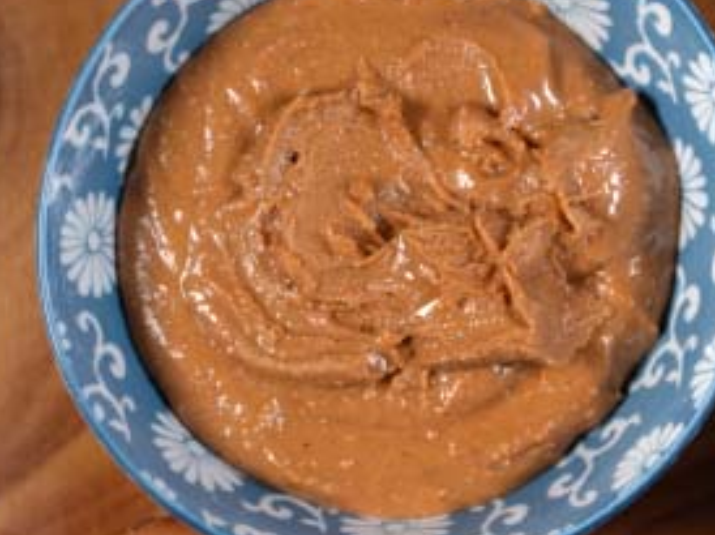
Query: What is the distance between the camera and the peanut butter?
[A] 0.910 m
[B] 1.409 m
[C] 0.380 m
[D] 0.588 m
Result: D
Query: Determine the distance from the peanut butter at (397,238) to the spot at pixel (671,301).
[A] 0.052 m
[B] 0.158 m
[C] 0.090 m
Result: A
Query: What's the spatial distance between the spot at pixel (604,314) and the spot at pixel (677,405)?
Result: 0.020 m
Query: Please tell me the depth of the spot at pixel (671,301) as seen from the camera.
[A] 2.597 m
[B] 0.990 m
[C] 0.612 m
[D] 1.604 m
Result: C
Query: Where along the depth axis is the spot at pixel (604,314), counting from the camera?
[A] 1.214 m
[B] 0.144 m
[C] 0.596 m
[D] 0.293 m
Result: C
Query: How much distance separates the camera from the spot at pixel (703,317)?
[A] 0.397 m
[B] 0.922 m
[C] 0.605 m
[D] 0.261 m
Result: C
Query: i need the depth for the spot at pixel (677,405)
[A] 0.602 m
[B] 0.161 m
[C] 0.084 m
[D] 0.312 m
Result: A
